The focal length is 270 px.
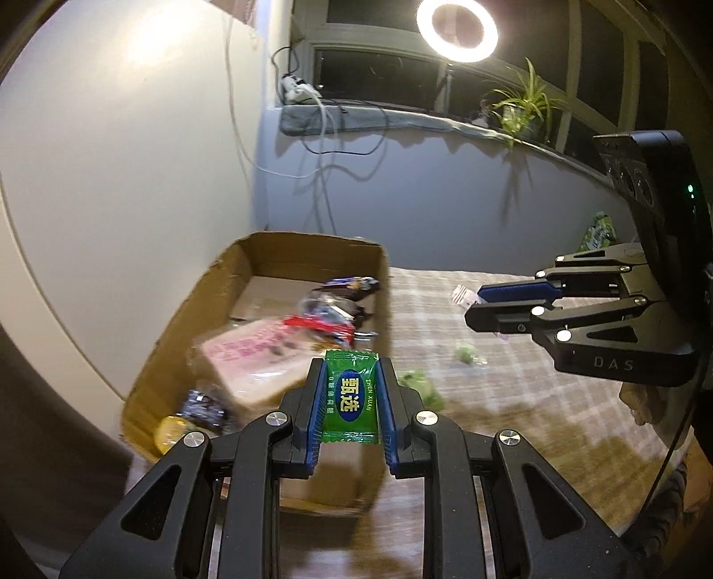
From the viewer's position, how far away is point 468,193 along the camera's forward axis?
68.6 centimetres

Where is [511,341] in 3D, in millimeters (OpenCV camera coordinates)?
(187, 54, 278)

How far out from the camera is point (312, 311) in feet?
0.676

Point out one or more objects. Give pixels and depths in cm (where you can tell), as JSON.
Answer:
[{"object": "ring light", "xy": [456, 28]}, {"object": "potted plant", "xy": [526, 104], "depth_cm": 52.4}, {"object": "grey wall", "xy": [445, 191], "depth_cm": 68.4}, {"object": "green foil candy packet", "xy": [350, 397], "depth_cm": 11.2}]

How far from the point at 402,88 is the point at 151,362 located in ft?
4.852

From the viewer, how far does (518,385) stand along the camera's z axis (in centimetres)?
23.2

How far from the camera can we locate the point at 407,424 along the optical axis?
3.05 inches

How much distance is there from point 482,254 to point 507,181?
259 mm

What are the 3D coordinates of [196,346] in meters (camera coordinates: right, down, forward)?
(-0.123, 0.041, 0.192)

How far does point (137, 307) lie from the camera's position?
19.7cm

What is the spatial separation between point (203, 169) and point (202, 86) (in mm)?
124

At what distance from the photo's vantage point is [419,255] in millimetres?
810

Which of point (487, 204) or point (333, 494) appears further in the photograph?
point (487, 204)

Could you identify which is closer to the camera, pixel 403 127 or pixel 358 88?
pixel 403 127

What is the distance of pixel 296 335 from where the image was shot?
0.189 m

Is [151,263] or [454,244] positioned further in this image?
[454,244]

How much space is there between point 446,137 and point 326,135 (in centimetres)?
30.3

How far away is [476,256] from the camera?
2.685 feet
